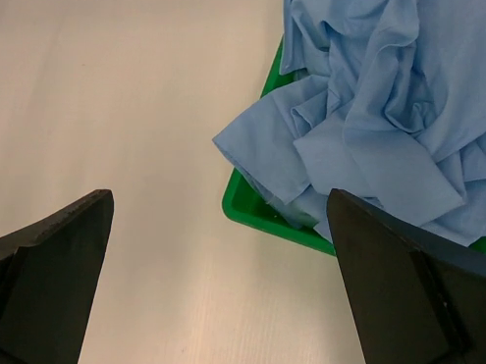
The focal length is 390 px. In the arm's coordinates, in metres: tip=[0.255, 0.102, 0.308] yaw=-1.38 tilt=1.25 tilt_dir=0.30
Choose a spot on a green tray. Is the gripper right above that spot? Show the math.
Green tray: at (246, 207)
Where the gripper would land: (309, 256)
Error right in the image ≈ -0.059 m
Error up in the image ≈ 0.052 m
Image right, in the arm's axes = (cos(yaw), sin(yaw)) = (cos(-1.38), sin(-1.38)) = (0.190, -0.982)
Image up, in the arm's axes = (-sin(yaw), cos(yaw)) = (0.982, 0.190)
Move = error right × image right + error up × image up = -0.059 × (0.190, -0.982) + 0.052 × (0.982, 0.190) = (0.040, 0.068) m
Target = tip + move = (0.255, 0.102) + (0.040, 0.068) = (0.295, 0.170) m
Length of the move = √(0.040² + 0.068²) = 0.079 m
Lined up (within 0.02 m)? 0.079 ≥ 0.02, so no
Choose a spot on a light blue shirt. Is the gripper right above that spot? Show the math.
Light blue shirt: at (376, 93)
Where the gripper would land: (309, 256)
Error right in the image ≈ 0.082 m
Error up in the image ≈ 0.124 m
Image right, in the arm's axes = (cos(yaw), sin(yaw)) = (cos(-1.38), sin(-1.38)) = (0.190, -0.982)
Image up, in the arm's axes = (-sin(yaw), cos(yaw)) = (0.982, 0.190)
Move = error right × image right + error up × image up = 0.082 × (0.190, -0.982) + 0.124 × (0.982, 0.190) = (0.137, -0.057) m
Target = tip + move = (0.255, 0.102) + (0.137, -0.057) = (0.392, 0.045) m
Length of the move = √(0.137² + (-0.057)²) = 0.148 m
Lined up (within 0.02 m)? 0.148 ≥ 0.02, so no
